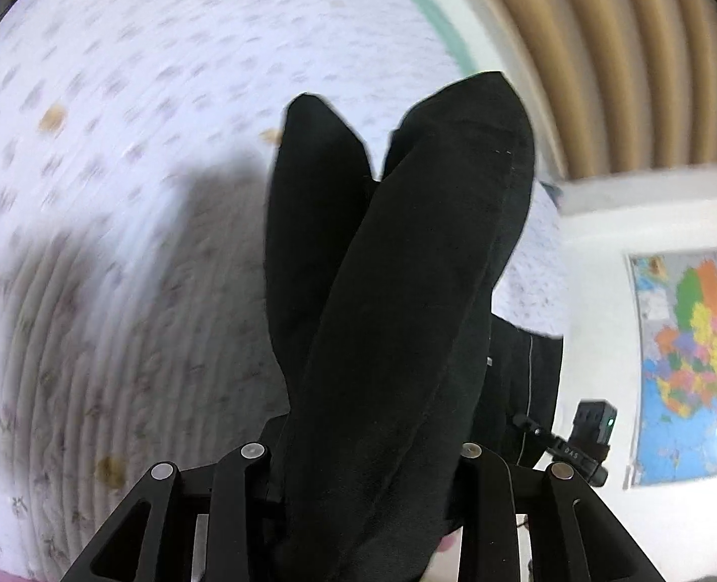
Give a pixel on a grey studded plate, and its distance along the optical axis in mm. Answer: Grey studded plate not found
If I'm looking through this camera, how far away is the spot at pixel (x=496, y=66)? I need it in mm. Leave out the unit. Answer: 736
Find the white quilted bed. Give the pixel, then the depth in mm. Answer: (x=120, y=167), 167 mm
